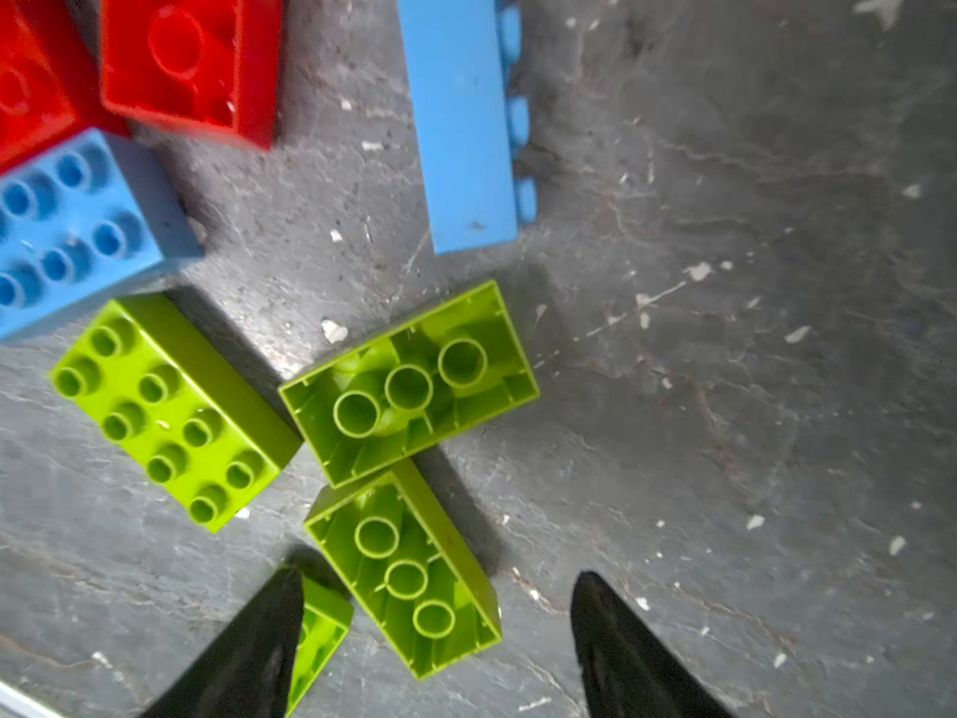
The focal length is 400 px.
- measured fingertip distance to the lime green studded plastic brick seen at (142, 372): 9.6 centimeters.
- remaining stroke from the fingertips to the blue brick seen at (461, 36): 3.8 centimeters.
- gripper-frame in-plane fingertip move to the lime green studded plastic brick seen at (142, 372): Left by 8.1 centimeters and up by 3.4 centimeters.
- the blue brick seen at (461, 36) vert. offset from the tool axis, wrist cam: Up by 10.6 centimeters.
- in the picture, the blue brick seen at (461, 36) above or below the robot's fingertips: Above.
